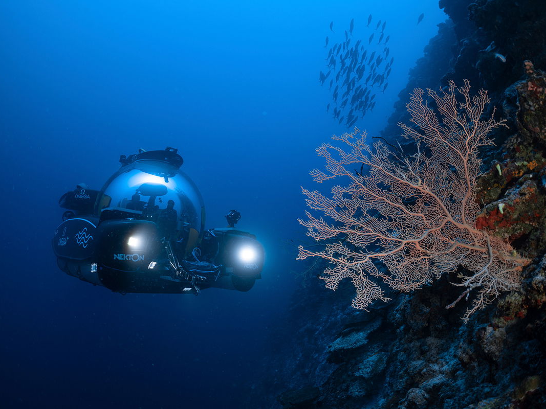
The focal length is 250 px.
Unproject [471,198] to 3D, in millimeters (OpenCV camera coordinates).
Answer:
(2414, -72, 3216)

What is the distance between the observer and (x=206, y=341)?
24.2m

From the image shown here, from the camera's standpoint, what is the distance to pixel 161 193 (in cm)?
480

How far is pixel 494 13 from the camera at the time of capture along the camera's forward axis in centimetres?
450

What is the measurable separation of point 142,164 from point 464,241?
5.30m

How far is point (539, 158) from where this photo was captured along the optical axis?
3.23m

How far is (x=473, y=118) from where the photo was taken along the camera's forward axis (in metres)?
3.25

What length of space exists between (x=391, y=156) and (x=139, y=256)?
7211 mm

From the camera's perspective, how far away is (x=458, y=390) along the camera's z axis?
250 cm

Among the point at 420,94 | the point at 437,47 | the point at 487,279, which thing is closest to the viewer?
the point at 487,279

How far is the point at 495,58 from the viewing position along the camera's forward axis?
462 centimetres

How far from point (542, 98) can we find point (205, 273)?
16.3ft

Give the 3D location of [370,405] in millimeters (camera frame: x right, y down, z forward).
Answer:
(1436, 2978, 3828)

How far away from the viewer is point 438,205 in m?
3.08

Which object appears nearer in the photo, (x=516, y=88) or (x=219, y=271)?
(x=516, y=88)

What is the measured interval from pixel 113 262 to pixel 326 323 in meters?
9.34

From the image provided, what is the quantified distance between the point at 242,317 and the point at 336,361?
27.1m

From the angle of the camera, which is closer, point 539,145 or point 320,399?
point 539,145

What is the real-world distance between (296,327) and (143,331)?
860 inches

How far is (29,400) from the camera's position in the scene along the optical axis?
17489 mm

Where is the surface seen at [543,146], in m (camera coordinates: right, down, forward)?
(3.27, -0.70, 3.23)

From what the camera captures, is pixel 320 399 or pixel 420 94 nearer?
pixel 420 94

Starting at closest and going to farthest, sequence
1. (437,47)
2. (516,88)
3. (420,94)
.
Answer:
(516,88) < (420,94) < (437,47)
